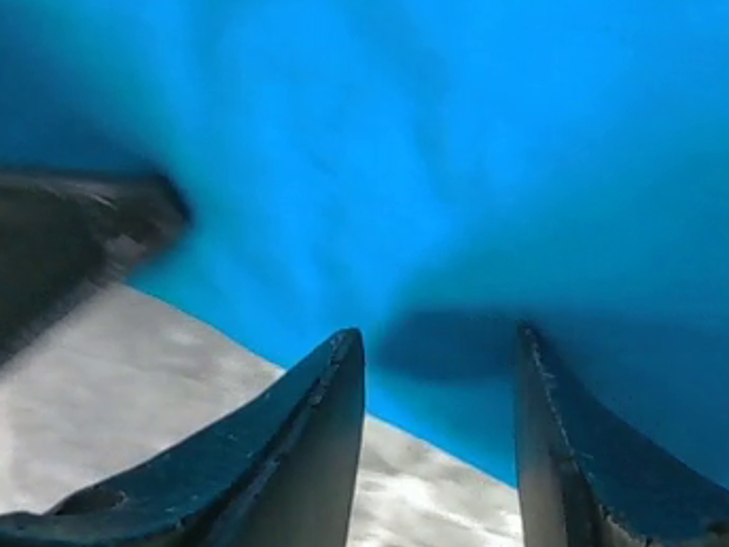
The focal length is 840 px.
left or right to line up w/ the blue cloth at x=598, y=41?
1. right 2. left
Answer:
1
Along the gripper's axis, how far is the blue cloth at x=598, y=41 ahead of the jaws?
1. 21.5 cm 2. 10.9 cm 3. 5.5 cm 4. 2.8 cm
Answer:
4
